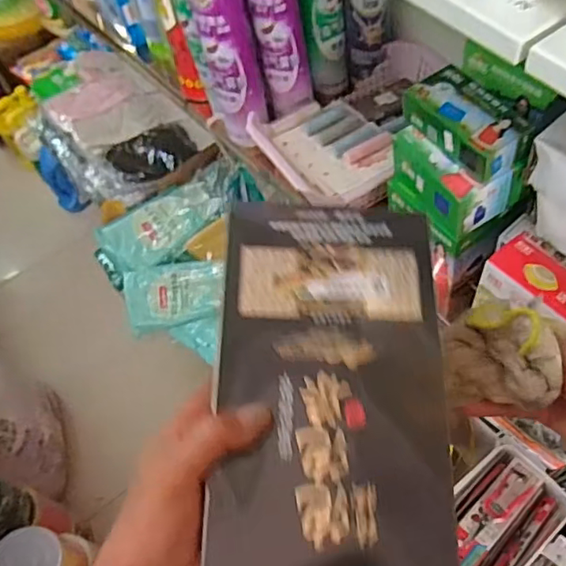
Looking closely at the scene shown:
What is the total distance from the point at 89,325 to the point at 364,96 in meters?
1.455

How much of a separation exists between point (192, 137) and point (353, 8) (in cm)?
77.9

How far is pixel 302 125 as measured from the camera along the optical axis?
2.775 ft

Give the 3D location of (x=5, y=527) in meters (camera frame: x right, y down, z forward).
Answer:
(-0.487, 0.447, 1.069)

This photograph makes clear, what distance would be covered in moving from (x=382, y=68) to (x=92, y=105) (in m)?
0.942

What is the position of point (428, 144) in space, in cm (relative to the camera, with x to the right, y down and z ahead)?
(16.3, -14.8, 62.1)

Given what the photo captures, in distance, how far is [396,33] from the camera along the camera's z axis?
0.909 m

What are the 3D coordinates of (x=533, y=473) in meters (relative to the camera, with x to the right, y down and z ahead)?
(0.486, 0.370, 0.987)

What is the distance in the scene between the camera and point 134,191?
4.811ft

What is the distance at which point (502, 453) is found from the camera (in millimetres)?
1024

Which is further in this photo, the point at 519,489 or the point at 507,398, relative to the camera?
the point at 519,489

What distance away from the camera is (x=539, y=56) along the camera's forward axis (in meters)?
0.391

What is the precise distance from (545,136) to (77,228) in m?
1.768

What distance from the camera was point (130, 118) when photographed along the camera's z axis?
5.131 ft

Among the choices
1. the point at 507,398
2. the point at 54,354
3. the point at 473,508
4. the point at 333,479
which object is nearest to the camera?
the point at 333,479

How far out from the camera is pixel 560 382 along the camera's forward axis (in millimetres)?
330

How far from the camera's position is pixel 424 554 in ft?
1.178

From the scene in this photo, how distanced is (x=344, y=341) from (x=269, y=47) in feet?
1.997

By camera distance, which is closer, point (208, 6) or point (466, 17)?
point (466, 17)

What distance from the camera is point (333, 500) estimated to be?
0.923 feet

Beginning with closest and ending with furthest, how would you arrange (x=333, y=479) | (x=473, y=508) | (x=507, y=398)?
(x=333, y=479) → (x=507, y=398) → (x=473, y=508)

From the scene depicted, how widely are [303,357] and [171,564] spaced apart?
0.128 metres

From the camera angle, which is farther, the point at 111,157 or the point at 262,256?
the point at 111,157
